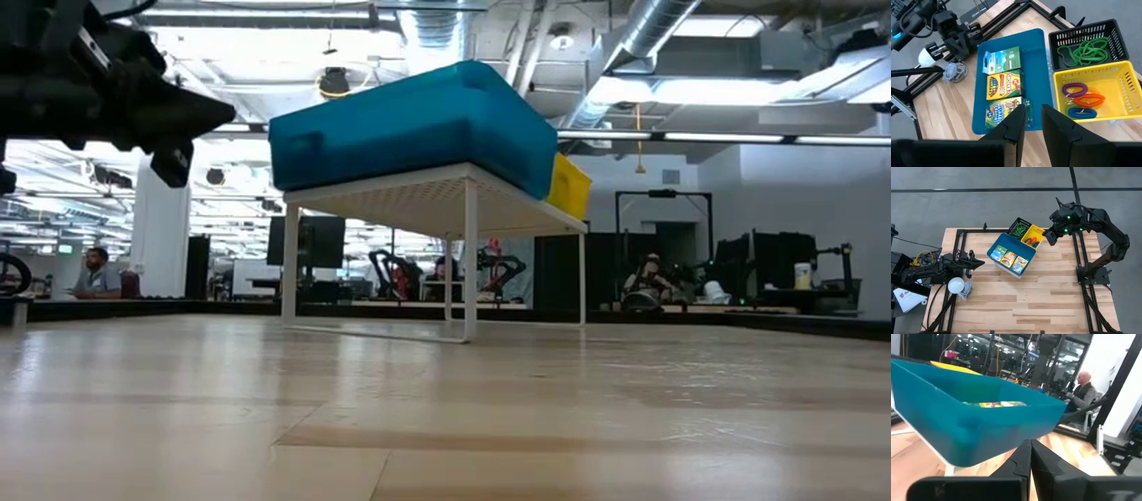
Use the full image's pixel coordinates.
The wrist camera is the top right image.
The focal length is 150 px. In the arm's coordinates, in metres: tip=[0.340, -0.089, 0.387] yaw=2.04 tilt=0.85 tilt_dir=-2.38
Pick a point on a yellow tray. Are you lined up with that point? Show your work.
Yellow tray: at (1130, 88)
Where the gripper would land if lowered straight down: (1063, 144)
Gap right in the image: about 0.150 m
Gap up in the image: about 0.091 m
Image right, in the arm's axes = (cos(yaw), sin(yaw)) = (cos(2.04), sin(2.04)) = (-0.452, 0.892)
Image up, in the arm's axes = (-sin(yaw), cos(yaw)) = (-0.892, -0.452)
Move = gap right * image right + gap up * image up = 0.150 * (-0.452, 0.892) + 0.091 * (-0.892, -0.452) = (-0.149, 0.093) m
Target = tip + move = (0.340, -0.089) + (-0.149, 0.093) = (0.191, 0.004) m
Distance to move = sqrt((-0.149)^2 + 0.093^2) = 0.176 m
Lined up (within 0.02 m)? 0.176 >= 0.02, so no
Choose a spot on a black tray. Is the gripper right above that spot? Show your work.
Black tray: at (1074, 32)
Where the gripper would land if lowered straight down: (1063, 144)
Gap right in the image: about 0.066 m
Gap up in the image: about 0.250 m
Image right, in the arm's axes = (cos(yaw), sin(yaw)) = (cos(2.04), sin(2.04)) = (-0.452, 0.892)
Image up, in the arm's axes = (-sin(yaw), cos(yaw)) = (-0.892, -0.452)
Move = gap right * image right + gap up * image up = 0.066 * (-0.452, 0.892) + 0.250 * (-0.892, -0.452) = (-0.253, -0.054) m
Target = tip + move = (0.340, -0.089) + (-0.253, -0.054) = (0.087, -0.143) m
Distance to move = sqrt((-0.253)^2 + (-0.054)^2) = 0.259 m
Lined up (within 0.02 m)? 0.259 >= 0.02, so no
